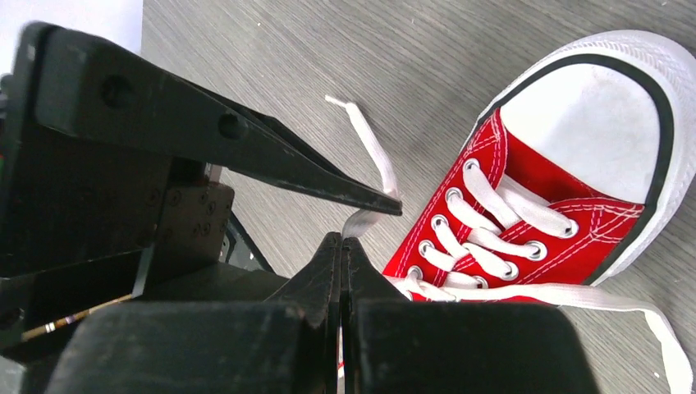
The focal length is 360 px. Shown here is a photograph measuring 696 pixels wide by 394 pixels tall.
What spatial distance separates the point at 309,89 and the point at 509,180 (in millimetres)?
193

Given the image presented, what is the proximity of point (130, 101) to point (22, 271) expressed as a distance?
0.050 m

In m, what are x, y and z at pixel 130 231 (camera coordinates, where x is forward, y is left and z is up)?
(0.116, 0.073, -0.011)

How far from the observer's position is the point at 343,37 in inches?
10.31

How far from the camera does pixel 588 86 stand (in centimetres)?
13.1

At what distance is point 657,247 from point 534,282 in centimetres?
6.0

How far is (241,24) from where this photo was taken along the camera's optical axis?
0.343m

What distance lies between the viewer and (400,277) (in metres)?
0.195

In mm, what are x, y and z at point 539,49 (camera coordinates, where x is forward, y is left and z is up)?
(178, -96, 75)

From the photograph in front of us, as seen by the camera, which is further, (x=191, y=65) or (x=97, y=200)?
(x=191, y=65)

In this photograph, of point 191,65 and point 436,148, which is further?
point 191,65

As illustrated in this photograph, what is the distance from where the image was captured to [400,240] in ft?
0.881

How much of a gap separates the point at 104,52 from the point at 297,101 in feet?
0.786

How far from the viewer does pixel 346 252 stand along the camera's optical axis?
0.115 metres

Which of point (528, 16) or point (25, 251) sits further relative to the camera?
point (528, 16)

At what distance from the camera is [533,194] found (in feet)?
0.517

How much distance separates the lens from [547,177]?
0.495 ft

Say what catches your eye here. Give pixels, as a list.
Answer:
- white lace [369,148]
